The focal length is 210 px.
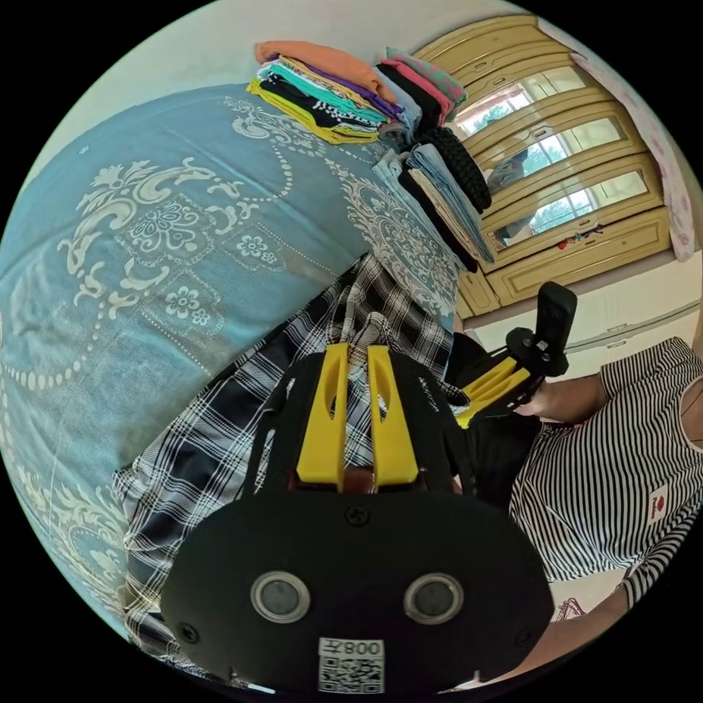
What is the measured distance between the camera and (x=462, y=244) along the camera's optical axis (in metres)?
0.62

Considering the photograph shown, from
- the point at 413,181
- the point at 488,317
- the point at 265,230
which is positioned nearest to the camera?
the point at 265,230

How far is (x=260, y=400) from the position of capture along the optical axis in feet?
0.79

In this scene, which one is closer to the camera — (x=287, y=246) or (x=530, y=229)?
(x=287, y=246)

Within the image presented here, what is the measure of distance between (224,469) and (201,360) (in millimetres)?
129

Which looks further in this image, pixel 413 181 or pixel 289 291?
pixel 413 181

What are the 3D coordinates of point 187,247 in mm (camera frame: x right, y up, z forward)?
(-228, 144, 227)

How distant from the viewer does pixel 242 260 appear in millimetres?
273

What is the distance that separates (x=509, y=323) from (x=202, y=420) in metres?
2.29

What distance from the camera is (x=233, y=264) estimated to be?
0.870ft

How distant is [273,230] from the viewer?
0.31m

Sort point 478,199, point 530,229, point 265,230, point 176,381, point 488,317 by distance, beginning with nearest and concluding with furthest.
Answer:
point 176,381 < point 265,230 < point 478,199 < point 530,229 < point 488,317

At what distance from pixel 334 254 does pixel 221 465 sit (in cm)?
37.2

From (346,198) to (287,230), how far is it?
21.3cm

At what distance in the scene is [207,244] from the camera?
0.805ft

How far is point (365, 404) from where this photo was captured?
324mm

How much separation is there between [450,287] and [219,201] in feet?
2.11

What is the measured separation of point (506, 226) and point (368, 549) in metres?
2.03

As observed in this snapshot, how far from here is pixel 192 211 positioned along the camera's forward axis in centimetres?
23.4

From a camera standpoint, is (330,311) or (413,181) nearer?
(330,311)

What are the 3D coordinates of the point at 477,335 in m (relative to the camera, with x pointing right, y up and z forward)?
(1.294, 0.168, 1.982)

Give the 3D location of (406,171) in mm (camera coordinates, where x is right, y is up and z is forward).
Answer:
(164, 562, 515)

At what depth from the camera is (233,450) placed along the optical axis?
0.21 m
